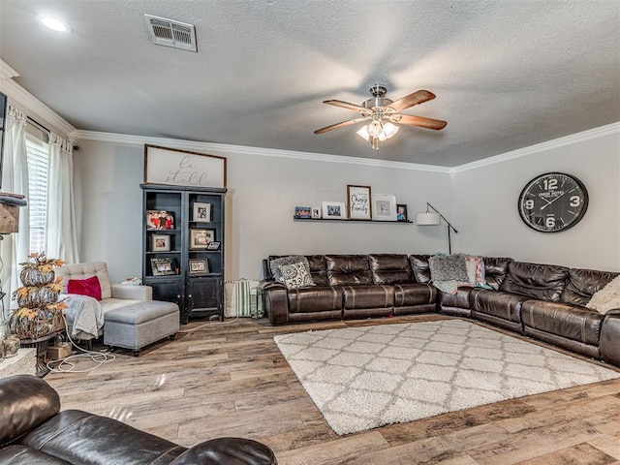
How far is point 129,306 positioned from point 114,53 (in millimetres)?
2417

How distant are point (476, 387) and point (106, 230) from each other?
4735 mm

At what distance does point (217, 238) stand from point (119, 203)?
1423 millimetres

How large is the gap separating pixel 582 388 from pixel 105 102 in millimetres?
5130

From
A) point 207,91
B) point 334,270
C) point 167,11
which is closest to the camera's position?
point 167,11

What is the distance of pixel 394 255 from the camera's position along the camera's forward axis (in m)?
5.43

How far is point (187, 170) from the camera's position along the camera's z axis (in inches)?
176

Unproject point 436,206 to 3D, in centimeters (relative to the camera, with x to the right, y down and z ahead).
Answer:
(255, -52, 617)

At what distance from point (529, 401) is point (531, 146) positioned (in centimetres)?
397

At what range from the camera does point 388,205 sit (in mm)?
5836

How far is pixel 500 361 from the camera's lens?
9.62 ft

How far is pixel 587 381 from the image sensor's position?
99.7 inches

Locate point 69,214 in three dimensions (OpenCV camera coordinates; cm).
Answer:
(-293, -22, 372)

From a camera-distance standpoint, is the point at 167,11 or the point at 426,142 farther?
the point at 426,142

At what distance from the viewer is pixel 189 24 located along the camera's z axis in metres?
2.04

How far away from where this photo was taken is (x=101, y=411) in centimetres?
210

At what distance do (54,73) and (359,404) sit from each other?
146 inches

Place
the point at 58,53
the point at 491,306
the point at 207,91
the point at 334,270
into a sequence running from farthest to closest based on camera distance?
1. the point at 334,270
2. the point at 491,306
3. the point at 207,91
4. the point at 58,53

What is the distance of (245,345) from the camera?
3.41m

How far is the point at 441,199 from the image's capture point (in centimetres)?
621

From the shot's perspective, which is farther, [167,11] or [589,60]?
[589,60]

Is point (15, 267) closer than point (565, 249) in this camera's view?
Yes

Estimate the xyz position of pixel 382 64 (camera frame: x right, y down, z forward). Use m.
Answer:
(0.58, -1.36, 2.48)
